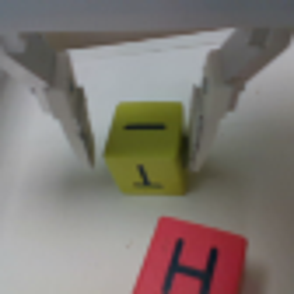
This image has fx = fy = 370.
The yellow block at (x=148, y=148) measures 3.7 cm across.
